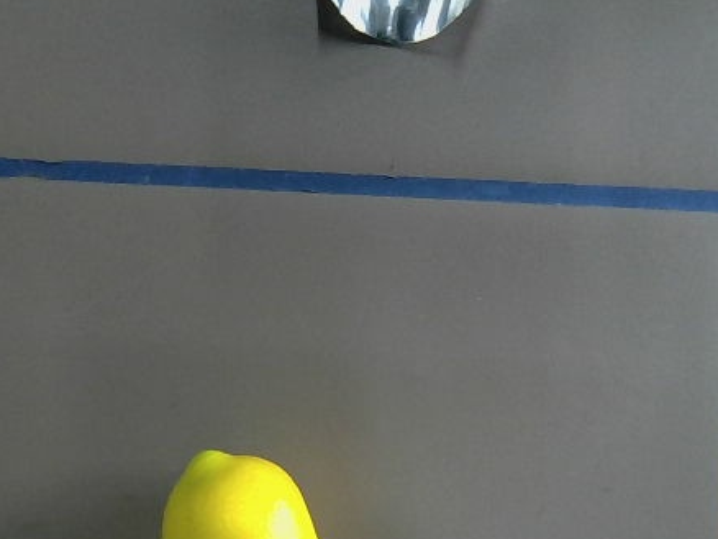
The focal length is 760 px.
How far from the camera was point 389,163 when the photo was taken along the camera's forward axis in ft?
1.189

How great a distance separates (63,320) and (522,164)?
231 millimetres

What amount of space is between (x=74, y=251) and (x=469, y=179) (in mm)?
192

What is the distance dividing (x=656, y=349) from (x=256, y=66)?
233 millimetres

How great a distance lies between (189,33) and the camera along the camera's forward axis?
370 mm

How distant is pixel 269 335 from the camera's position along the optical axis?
0.363 meters

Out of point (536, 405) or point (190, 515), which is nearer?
point (190, 515)

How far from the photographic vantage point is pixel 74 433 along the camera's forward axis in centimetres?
36.6

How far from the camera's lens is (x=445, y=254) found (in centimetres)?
35.9

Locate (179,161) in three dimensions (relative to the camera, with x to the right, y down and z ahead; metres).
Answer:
(-0.085, -0.051, 0.368)

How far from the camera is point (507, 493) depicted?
35.3cm

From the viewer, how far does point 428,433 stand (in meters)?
0.356

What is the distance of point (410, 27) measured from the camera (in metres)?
0.356

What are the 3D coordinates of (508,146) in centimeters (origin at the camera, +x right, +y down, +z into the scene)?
(7.1, -5.8, 35.9)

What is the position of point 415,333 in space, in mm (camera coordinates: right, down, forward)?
(27, 30, 359)

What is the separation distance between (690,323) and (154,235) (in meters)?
0.258

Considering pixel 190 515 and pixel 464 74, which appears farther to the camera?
pixel 464 74

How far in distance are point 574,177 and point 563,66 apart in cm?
5.3

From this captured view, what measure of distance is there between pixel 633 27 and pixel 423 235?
0.459 ft

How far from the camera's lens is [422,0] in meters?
0.354
